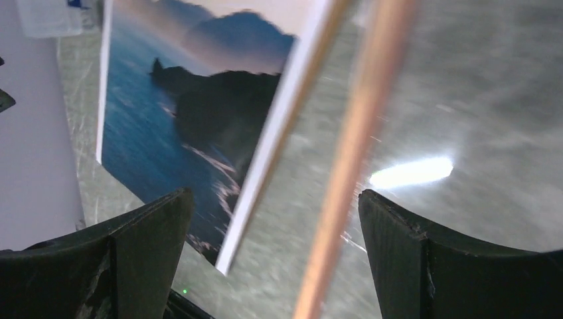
Calculate the distance from the surface at (129, 48) to the surface at (208, 239). (Unit: millimeters) Answer: 268 millimetres
How far away does the surface at (228, 96) sit from the point where this was shot (millimeters)? Answer: 304 millimetres
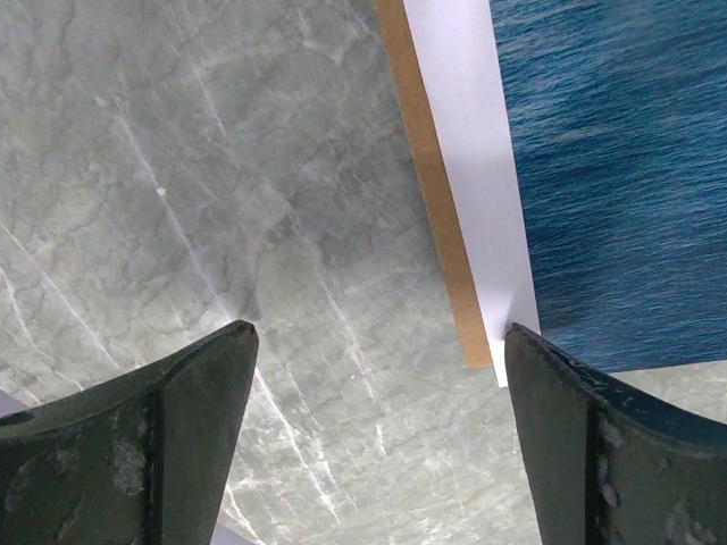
Calculate the distance from the surface at (331, 354) to the surface at (395, 491). (Unit: millimeters) Answer: 86 millimetres
How far away does the surface at (152, 239) sit from the point where this was shot (millimeters)? Answer: 146 millimetres
